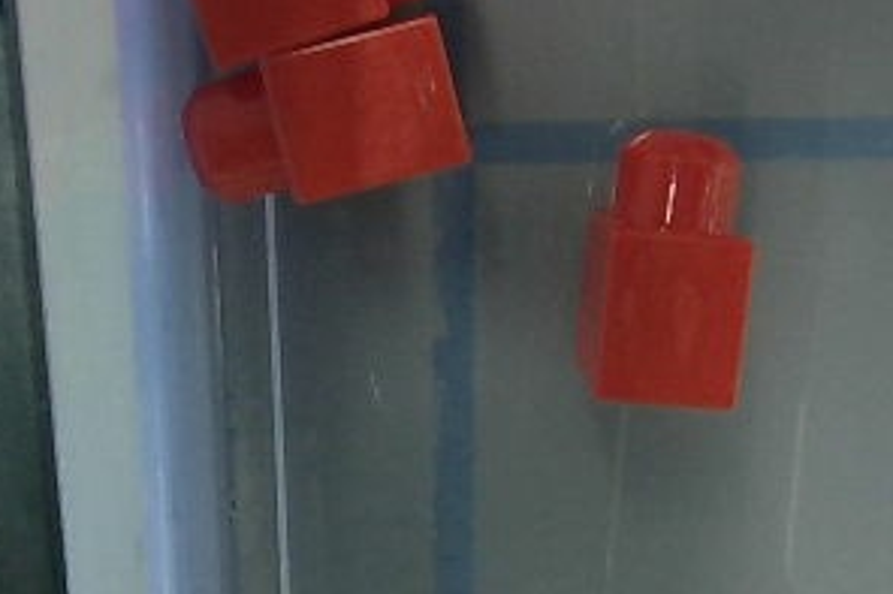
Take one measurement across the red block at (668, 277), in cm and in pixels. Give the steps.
Real size ≈ 5.9 cm
Edges: (654, 406), (684, 133)
Size in pixels = √((684 - 654)² + (406 - 133)²) = 275 px
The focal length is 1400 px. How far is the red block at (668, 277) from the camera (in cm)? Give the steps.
Depth = focal length · real size / size in pixels = 1400 · 5.9 / 275 = 30.0 cm
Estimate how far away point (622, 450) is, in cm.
34.1
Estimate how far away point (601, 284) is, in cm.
29.9
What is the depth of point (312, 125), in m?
0.28
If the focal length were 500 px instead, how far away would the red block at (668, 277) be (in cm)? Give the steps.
Depth = focal length · real size / size in pixels = 500 · 5.9 / 275 = 10.7 cm
